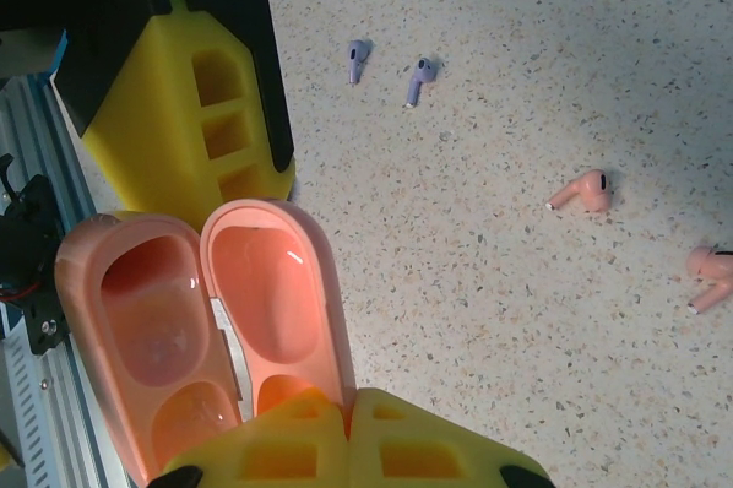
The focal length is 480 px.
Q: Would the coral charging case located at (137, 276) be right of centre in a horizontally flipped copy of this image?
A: Yes
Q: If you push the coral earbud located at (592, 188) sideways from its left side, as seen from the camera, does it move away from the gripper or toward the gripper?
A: Away from the gripper
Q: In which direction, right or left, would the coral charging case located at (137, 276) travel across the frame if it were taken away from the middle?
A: Left
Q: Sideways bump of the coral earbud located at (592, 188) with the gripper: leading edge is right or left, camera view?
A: Right
